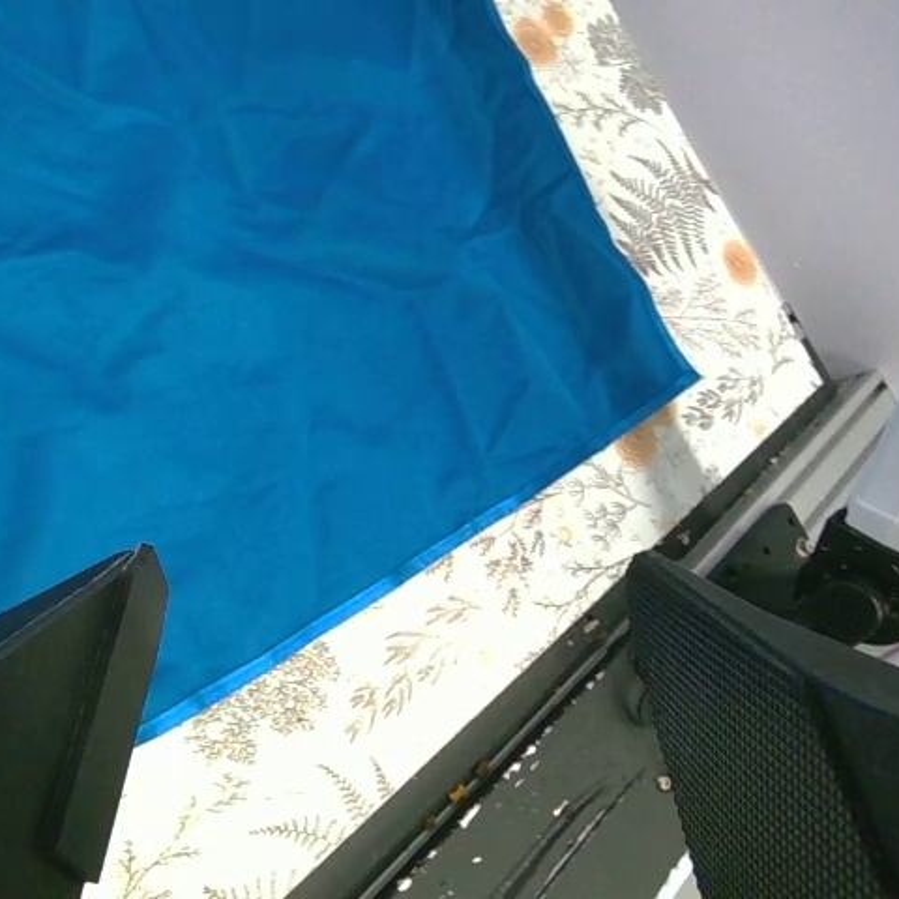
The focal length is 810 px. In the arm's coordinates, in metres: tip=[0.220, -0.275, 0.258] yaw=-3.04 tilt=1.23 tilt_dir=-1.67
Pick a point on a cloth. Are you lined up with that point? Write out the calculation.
Cloth: pixel (212, 291)
Going straight down, the gripper lands at: (116, 644)
Offset right in the image ≈ 0.027 m
Offset up in the image ≈ 0.179 m
Image right, in the arm's axes = (cos(yaw), sin(yaw)) = (cos(-3.04), sin(-3.04)) = (-0.995, -0.101)
Image up, in the arm's axes = (-sin(yaw), cos(yaw)) = (0.101, -0.995)
Move = offset right · image right + offset up · image up = 0.027 · (-0.995, -0.101) + 0.179 · (0.101, -0.995) = (-0.009, -0.181) m
New position = tip + move = (0.220, -0.275) + (-0.009, -0.181) = (0.211, -0.456) m
Distance to move = √((-0.009)² + (-0.181)²) = 0.181 m
Lined up (within 0.02 m)? 0.181 ≥ 0.02, so no
